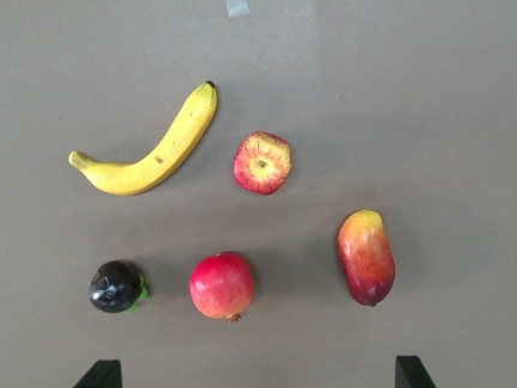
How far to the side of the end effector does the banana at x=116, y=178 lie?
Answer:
Around 0.196 m left.
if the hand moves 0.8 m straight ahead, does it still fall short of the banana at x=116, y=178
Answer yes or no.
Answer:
No
